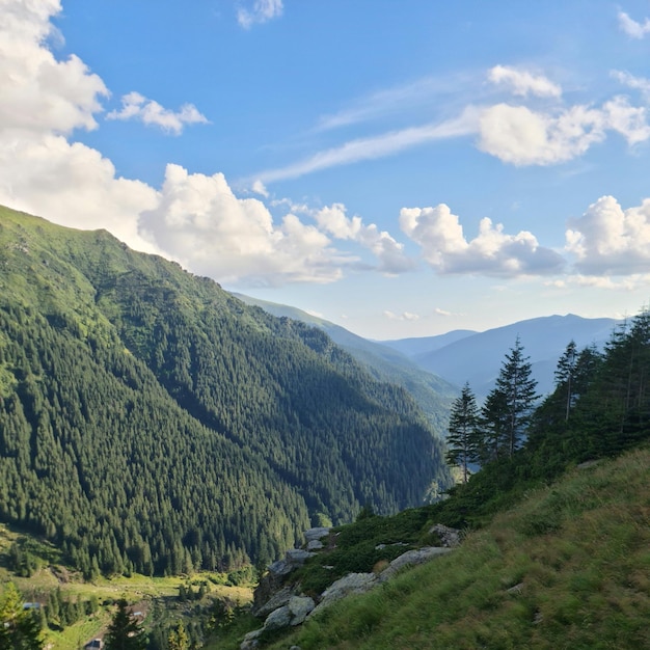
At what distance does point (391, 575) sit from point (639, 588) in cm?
1098

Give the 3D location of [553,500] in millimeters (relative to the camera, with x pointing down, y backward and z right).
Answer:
(7936, -18047, 10324)

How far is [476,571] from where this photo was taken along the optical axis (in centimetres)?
1347

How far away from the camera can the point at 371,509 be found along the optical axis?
46.9 meters

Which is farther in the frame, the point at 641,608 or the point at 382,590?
the point at 382,590

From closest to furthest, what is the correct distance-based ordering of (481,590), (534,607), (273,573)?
1. (534,607)
2. (481,590)
3. (273,573)

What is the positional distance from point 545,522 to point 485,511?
51.5 ft

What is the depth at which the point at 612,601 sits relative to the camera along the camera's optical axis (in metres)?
9.06

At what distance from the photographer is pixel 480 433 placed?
52.9 m

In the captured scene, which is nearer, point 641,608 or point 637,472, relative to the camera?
point 641,608

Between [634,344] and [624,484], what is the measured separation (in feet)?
101

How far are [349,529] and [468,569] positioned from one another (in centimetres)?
2589

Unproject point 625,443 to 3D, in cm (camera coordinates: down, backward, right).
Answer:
(869, -2927, 2198)

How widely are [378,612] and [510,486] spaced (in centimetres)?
2401

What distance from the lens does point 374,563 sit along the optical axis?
24703mm

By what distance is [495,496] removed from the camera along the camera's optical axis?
3238cm

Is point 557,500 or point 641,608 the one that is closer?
point 641,608

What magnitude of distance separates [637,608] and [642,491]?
7488 mm

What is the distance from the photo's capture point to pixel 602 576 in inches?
401

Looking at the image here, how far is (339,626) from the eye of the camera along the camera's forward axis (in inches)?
560

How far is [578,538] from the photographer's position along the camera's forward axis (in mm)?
12719

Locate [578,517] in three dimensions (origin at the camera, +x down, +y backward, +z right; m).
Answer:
(7.01, -14.57, 9.24)

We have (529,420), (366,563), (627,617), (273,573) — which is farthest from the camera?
(529,420)
